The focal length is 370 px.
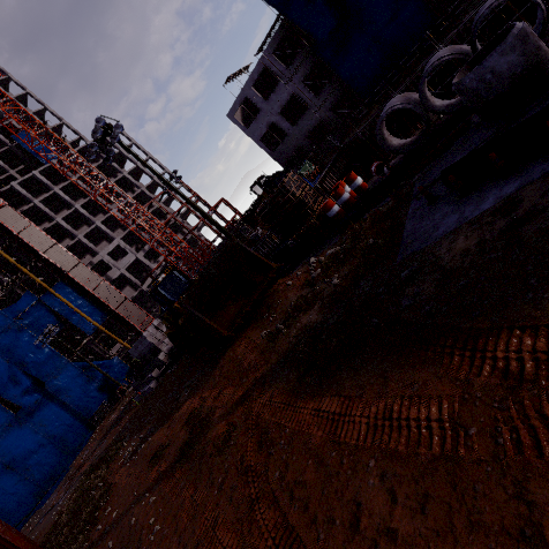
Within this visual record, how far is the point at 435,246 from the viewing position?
7258 mm

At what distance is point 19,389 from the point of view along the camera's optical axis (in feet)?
129

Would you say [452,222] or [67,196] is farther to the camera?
[67,196]

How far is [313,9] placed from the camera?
32.8m

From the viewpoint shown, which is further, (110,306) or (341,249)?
(110,306)

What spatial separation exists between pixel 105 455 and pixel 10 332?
2930 cm

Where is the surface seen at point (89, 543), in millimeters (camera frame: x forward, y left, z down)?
(11662, 6242, 9078)

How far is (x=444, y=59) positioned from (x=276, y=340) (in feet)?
31.2

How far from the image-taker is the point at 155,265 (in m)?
59.7

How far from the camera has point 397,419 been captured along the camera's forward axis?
186 inches

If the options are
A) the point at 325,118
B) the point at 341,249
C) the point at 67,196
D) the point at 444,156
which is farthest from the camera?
the point at 67,196

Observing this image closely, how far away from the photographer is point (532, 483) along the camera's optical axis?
312cm

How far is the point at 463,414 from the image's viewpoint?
406 centimetres

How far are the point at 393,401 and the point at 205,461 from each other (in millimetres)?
5562

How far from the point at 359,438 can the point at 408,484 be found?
3.46 feet

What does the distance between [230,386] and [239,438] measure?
3.21m

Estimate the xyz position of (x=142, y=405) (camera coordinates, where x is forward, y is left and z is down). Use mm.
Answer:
(24069, 8986, 8902)

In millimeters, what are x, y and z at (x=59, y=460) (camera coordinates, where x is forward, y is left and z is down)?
(38669, 23992, 20788)

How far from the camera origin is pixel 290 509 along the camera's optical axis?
16.9 ft

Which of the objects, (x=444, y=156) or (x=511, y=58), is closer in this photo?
(x=511, y=58)

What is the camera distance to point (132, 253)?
5834cm

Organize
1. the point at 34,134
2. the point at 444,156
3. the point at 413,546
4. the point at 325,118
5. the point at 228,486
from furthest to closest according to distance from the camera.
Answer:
the point at 34,134, the point at 325,118, the point at 444,156, the point at 228,486, the point at 413,546

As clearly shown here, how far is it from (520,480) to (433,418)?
1.12 meters
